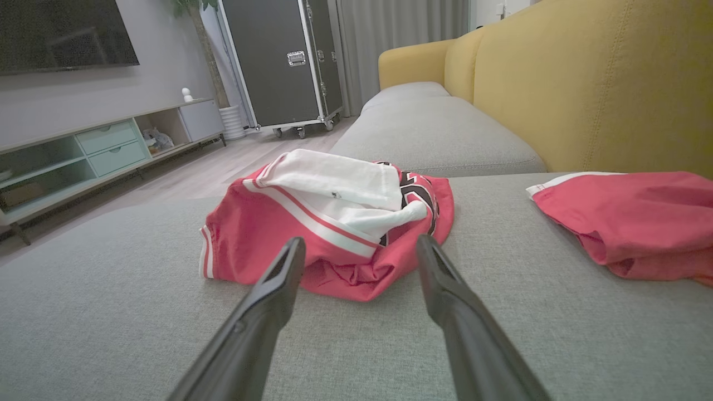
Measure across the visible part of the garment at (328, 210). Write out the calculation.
Real span ≈ 12.2 cm
Edges: (317, 292), (337, 156)
Apparent span = √((337 − 317)² + (292 − 156)²) = 137 px
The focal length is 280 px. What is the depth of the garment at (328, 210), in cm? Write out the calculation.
Depth = focal length × real span ÷ apparent span = 280 × 12.2 ÷ 137 = 24.9 cm
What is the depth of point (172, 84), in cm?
274.5
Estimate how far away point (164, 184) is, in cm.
207.0
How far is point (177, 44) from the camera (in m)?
2.795
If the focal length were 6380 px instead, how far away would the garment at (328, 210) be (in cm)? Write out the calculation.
Depth = focal length × real span ÷ apparent span = 6380 × 12.2 ÷ 137 = 568.1 cm
